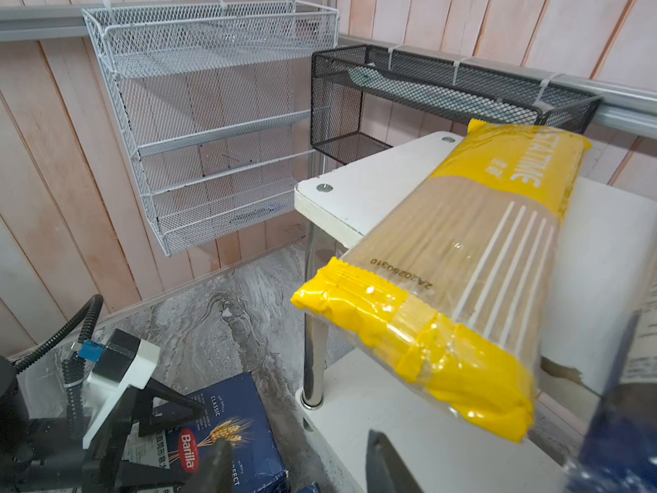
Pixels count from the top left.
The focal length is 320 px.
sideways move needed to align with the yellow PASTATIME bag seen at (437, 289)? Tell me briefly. For the yellow PASTATIME bag: 5 cm right.
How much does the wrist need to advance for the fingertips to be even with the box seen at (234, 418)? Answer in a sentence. I'd say 22 cm.
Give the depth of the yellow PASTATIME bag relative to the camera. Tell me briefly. Roughly 13 cm.
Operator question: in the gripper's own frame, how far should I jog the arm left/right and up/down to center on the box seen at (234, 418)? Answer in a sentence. You'd move 8 cm left and 24 cm down.
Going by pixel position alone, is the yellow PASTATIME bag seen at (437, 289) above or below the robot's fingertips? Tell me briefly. In the shot, the yellow PASTATIME bag seen at (437, 289) is above the robot's fingertips.
